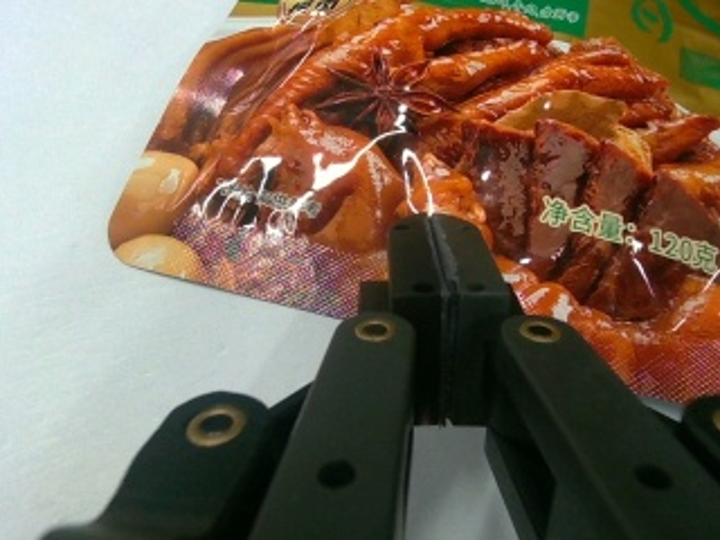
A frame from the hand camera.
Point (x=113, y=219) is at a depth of 0.124 m.
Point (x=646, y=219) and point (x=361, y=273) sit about 0.068 m from each other.
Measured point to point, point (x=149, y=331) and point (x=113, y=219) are 0.032 m apart.
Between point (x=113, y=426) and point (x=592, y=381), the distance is 0.093 m.
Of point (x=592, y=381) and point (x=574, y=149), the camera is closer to point (x=592, y=381).
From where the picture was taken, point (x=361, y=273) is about 0.110 m away.
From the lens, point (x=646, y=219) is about 0.110 m away.
